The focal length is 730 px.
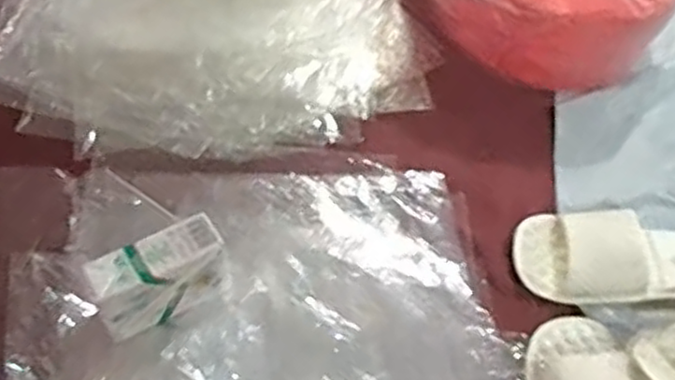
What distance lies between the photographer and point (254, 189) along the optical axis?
2.283ft

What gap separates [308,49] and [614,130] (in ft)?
1.146

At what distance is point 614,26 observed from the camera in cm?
76.8

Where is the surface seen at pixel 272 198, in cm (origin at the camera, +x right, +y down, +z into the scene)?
(-6.1, 0.9, 69.1)

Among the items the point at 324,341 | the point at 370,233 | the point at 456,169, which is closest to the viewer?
the point at 324,341

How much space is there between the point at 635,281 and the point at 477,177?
18.3cm

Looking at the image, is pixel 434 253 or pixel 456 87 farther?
pixel 456 87

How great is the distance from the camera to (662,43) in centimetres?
87.3

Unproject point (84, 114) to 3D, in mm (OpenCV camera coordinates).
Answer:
(-243, -72, 715)

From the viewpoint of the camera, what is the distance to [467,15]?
80.9 centimetres

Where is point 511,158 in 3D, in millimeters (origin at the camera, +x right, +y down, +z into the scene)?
(184, -33, 764)

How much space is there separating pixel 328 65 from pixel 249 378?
34.1cm

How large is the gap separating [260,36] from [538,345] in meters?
0.411

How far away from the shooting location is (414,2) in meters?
0.925

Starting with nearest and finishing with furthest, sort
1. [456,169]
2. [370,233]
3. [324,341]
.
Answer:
[324,341], [370,233], [456,169]

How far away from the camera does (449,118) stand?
782 millimetres

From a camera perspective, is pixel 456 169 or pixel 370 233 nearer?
pixel 370 233

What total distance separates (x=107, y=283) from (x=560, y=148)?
483 mm

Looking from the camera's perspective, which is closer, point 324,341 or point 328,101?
point 324,341

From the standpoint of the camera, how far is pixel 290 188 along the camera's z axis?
2.296ft

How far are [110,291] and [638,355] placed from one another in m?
0.445

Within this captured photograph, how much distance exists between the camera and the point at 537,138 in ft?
2.571

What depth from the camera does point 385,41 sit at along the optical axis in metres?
0.809
